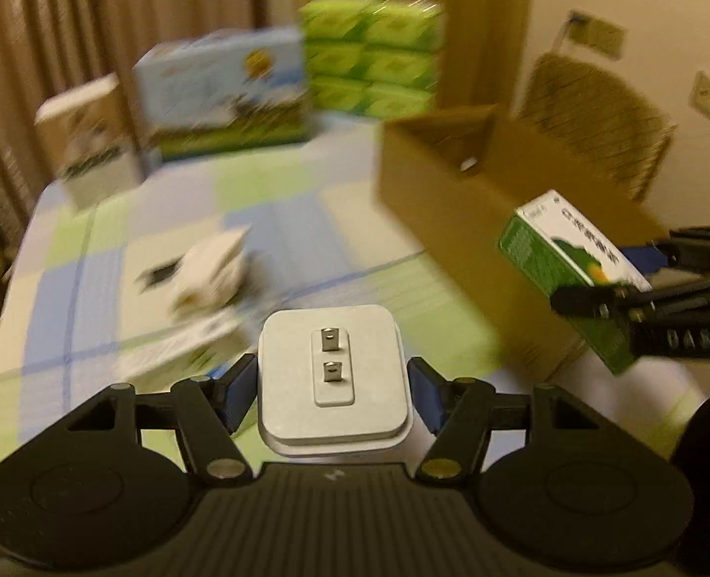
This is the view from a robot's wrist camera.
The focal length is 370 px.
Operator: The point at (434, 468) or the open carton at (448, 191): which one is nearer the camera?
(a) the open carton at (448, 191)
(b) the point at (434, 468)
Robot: b
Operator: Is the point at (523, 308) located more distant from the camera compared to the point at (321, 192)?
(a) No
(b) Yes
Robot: a
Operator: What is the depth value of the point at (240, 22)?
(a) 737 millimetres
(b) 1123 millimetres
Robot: b
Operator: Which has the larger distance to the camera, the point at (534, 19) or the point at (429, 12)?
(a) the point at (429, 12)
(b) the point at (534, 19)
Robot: b
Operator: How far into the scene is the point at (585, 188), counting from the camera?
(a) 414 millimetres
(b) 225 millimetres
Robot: a
